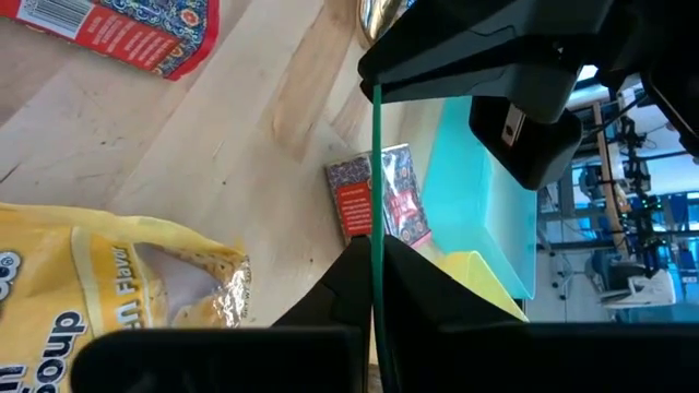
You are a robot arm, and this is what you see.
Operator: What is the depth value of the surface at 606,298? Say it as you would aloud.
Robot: Three hundred seventeen centimetres.
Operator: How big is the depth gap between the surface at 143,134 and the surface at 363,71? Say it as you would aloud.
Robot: Five centimetres.
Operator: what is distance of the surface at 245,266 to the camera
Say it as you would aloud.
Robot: Seventeen centimetres.
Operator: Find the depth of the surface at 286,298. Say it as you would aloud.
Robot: Twenty-three centimetres.
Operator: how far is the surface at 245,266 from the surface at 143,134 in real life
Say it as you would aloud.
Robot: Eight centimetres.
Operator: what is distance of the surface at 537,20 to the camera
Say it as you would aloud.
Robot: Twelve centimetres.
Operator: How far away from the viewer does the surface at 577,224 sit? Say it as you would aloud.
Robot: Three hundred thirty-three centimetres.
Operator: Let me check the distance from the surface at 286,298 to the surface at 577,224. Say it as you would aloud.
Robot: Three hundred eighty-two centimetres.
